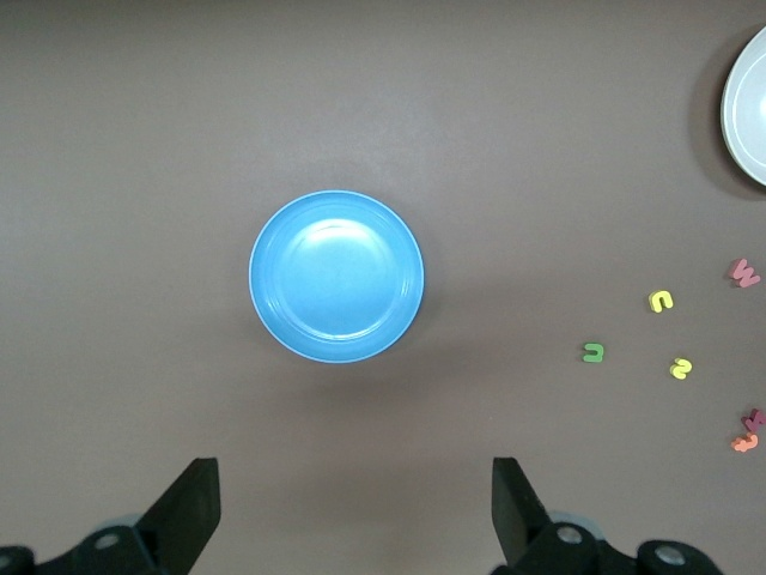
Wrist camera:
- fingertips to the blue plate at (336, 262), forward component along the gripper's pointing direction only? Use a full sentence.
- Measured along the approach axis, the fingertips are short of the blue plate at (336, 262) by 0.385 meters.
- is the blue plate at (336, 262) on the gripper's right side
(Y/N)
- N
